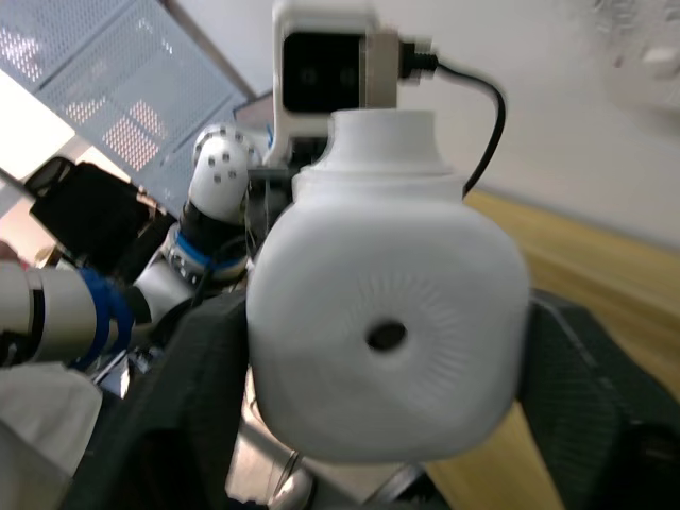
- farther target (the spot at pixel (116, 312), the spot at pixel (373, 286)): the spot at pixel (116, 312)
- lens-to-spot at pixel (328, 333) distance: 8 centimeters
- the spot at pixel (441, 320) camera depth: 8 centimeters
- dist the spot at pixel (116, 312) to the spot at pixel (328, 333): 28 centimeters
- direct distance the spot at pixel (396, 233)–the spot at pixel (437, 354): 3 centimeters
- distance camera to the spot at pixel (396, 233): 8 centimeters
